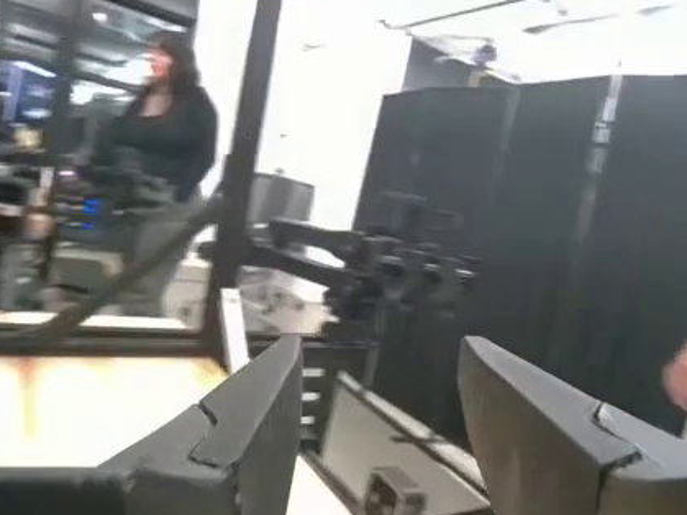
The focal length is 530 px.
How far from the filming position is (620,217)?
1.950 m

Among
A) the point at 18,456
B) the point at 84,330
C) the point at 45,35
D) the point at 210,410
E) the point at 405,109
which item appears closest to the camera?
the point at 210,410

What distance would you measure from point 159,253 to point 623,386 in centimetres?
178.3

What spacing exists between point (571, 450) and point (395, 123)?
311.0 cm

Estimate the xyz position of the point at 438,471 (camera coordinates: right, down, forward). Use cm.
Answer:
(42.7, 96.1, 235.8)

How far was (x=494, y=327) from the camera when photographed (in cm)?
237.3

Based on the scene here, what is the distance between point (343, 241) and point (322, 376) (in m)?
0.229

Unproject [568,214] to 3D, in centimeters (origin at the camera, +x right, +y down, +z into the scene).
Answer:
(89.2, -17.2, 212.0)

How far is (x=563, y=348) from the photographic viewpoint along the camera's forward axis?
2.093 meters

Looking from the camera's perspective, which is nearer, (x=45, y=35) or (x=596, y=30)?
(x=596, y=30)

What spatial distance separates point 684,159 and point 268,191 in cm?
282.5

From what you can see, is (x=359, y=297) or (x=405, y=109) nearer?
(x=359, y=297)

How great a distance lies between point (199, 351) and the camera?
30.53 inches

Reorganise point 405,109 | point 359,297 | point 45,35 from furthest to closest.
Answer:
1. point 45,35
2. point 405,109
3. point 359,297

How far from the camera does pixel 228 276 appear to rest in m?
0.775

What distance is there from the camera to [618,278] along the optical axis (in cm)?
193.6

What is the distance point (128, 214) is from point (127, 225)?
0.052m

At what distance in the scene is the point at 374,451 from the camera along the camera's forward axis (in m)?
2.435

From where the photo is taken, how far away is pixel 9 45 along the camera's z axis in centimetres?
351.6

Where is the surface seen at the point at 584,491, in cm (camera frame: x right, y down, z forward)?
(2.9, 2.8, 6.3)

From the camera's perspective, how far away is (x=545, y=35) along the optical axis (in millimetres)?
2865

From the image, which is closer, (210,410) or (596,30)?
(210,410)

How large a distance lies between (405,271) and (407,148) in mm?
2226
